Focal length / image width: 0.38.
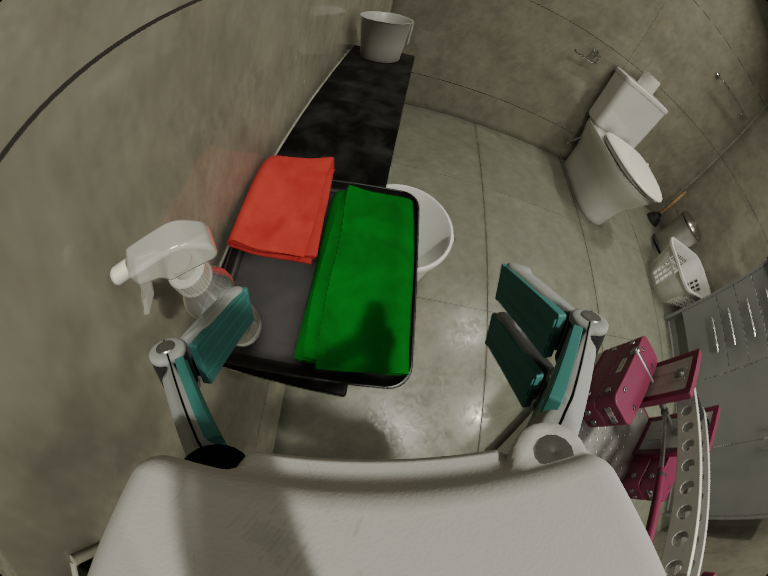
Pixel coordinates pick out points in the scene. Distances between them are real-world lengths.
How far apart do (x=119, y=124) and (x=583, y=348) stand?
246 millimetres

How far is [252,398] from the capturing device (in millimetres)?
494

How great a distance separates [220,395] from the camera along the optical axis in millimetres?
343

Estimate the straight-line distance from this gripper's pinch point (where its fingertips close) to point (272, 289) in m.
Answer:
0.200

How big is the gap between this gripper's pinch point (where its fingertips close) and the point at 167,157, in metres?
0.195

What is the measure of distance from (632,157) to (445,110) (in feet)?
3.693

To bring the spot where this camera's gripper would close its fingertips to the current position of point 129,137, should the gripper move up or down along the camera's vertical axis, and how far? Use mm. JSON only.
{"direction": "up", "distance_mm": 104}

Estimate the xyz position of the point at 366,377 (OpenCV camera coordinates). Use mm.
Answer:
(-17, 88, 274)

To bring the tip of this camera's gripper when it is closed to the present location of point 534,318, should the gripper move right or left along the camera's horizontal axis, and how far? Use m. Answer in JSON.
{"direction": "right", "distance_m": 0.061}

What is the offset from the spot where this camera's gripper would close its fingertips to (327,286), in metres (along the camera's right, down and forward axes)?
(-0.052, -0.010, 0.157)

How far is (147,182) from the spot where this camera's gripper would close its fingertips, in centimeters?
18.4

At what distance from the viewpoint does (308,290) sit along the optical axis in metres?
0.301

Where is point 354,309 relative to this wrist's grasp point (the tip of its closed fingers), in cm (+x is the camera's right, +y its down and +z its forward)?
(-2.4, 1.3, 15.4)

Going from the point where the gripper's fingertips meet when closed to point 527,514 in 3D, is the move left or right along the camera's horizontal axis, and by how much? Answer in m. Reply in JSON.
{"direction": "right", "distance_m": 0.024}

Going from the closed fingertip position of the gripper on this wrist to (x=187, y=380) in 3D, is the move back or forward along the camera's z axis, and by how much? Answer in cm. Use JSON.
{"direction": "back", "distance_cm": 6.3}

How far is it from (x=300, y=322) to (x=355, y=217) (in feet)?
0.442

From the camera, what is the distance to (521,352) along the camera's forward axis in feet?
0.347

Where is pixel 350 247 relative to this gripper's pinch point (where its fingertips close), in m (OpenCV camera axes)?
(-0.031, -0.053, 0.180)

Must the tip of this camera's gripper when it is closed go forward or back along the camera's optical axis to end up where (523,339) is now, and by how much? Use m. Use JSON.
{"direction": "back", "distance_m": 0.018}

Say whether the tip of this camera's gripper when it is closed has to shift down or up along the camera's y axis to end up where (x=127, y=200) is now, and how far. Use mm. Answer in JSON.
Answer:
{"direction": "up", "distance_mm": 67}
